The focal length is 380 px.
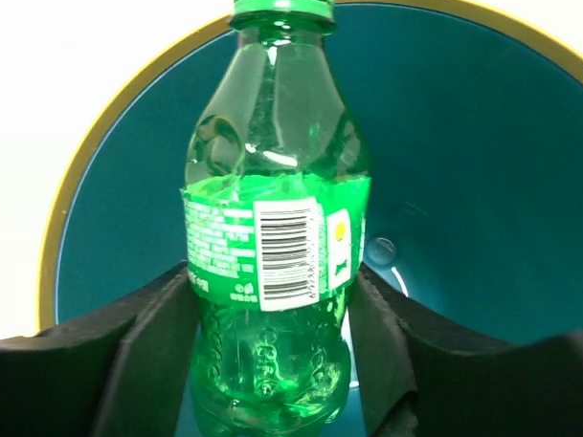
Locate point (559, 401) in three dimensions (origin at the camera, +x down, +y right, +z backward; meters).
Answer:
(0.018, 0.026, -0.036)

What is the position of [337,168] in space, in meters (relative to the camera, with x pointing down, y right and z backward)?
(-0.015, 0.013, -0.110)

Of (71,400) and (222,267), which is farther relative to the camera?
(222,267)

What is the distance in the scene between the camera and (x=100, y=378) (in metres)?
0.066

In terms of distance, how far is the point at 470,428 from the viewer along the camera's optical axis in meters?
0.053

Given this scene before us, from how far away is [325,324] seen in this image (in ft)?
0.405

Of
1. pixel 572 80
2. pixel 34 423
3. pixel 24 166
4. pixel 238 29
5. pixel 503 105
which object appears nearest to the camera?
pixel 34 423

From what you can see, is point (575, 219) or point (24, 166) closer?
point (575, 219)

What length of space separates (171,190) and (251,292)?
127 millimetres

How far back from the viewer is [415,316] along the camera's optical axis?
0.283ft

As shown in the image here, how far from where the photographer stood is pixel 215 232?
10.6 cm

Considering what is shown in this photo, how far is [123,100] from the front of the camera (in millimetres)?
168

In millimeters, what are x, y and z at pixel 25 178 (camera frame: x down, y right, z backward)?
(-52, -343, -478)

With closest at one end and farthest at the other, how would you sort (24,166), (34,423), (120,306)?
(34,423) → (120,306) → (24,166)

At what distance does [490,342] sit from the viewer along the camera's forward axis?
2.70 inches

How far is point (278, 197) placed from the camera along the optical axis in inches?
4.00

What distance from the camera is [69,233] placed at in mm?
154

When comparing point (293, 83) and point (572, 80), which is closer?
point (293, 83)

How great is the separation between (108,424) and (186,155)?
0.163m

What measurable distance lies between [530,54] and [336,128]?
0.373ft

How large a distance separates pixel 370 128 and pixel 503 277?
0.424 ft

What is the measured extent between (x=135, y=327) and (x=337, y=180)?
0.065m

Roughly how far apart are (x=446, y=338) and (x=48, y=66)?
62.9 cm
